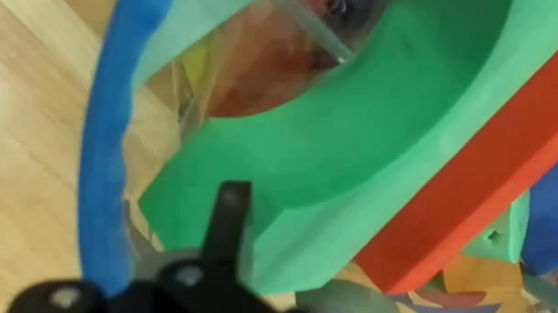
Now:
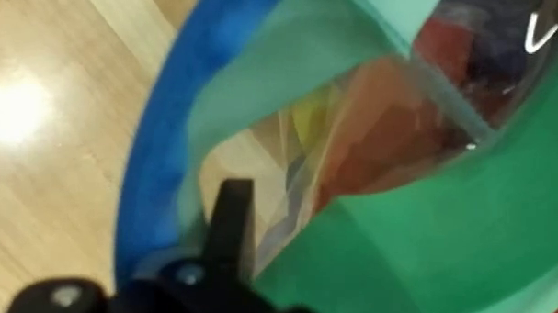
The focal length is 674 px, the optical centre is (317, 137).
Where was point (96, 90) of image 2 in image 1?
[12, 78]
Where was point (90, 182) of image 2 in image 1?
[16, 163]
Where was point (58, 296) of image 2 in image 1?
on the gripper
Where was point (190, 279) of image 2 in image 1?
on the gripper
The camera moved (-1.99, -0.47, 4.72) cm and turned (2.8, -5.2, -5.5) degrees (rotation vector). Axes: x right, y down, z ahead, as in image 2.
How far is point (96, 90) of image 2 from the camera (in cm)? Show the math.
Match in image 1: (12, 78)
Lens distortion: small
With the camera's turn undone = (12, 78) rotated by (-2.8, 5.2, 5.5) degrees = (89, 88)
Parallax in x = 89 - 96 = -7 px, too small to triangulate
Estimated depth: about 36.2 cm
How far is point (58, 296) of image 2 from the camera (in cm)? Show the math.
Match in image 1: it moves with the camera, so can't triangulate
Estimated depth: about 10.4 cm
